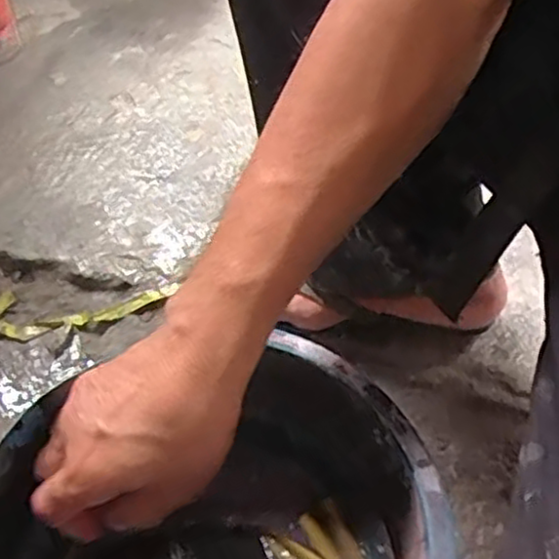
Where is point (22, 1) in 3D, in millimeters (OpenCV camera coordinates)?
(-394, -427, 1065)

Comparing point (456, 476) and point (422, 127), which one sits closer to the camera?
point (422, 127)

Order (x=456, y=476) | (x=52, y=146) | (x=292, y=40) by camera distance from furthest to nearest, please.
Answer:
(x=52, y=146) > (x=456, y=476) > (x=292, y=40)

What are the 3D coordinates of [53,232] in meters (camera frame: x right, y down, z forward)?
(-0.253, -0.052, 0.778)

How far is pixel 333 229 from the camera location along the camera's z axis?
36.6 cm

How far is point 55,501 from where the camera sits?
0.381 m

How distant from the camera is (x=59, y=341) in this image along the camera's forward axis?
0.718 meters

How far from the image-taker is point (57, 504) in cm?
38.2

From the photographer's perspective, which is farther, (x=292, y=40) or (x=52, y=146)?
(x=52, y=146)

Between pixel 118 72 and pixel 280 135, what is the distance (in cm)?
67.5

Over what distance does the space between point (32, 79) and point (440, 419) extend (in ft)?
2.288

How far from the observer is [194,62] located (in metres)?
0.975

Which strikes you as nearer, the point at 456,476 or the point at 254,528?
the point at 254,528

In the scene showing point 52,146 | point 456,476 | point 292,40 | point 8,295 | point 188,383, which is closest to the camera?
point 188,383

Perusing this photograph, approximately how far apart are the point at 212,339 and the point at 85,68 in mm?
730

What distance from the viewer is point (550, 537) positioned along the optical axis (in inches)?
12.02

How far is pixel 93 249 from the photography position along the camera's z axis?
76.5 cm

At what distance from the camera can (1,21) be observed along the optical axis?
0.933m

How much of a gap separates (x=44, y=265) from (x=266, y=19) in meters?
0.406

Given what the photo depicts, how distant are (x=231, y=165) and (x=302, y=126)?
1.638 feet

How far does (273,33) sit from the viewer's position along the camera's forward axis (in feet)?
1.600

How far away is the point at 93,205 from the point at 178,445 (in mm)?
504

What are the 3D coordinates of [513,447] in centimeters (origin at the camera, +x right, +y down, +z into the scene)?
(20.6, 14.8, 64.5)
